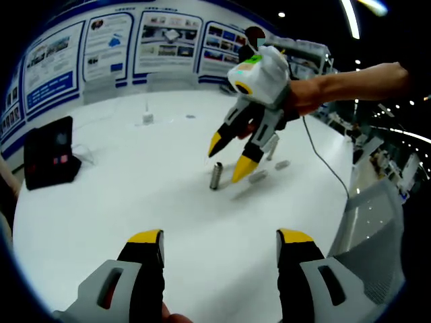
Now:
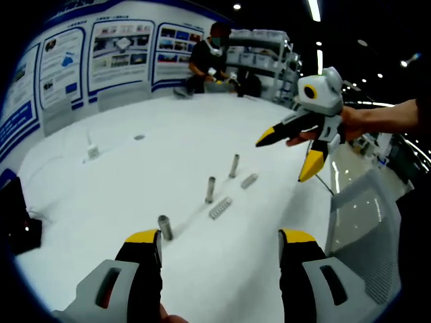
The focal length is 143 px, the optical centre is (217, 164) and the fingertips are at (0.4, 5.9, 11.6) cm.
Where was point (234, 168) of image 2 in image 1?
[272, 151]
